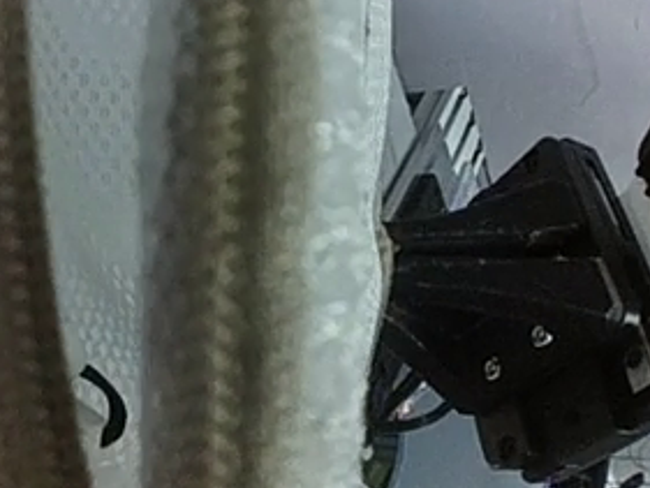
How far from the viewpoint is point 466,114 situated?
0.65 m

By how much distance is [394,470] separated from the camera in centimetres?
56.5

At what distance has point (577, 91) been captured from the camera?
608 mm

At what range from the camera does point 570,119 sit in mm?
628

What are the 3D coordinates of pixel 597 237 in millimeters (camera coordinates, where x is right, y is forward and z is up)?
(83, 231, 1)

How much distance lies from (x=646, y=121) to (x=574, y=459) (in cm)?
44.2

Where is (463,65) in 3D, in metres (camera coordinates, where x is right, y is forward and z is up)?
(0.114, 0.624, 0.142)

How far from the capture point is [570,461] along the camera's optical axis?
23.9 centimetres

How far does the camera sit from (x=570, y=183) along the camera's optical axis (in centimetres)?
24.1

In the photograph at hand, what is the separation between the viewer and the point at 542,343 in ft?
0.75

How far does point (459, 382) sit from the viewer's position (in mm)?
245

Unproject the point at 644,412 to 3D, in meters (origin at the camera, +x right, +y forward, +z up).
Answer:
(0.095, 0.221, -0.052)

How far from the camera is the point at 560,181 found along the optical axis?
242mm
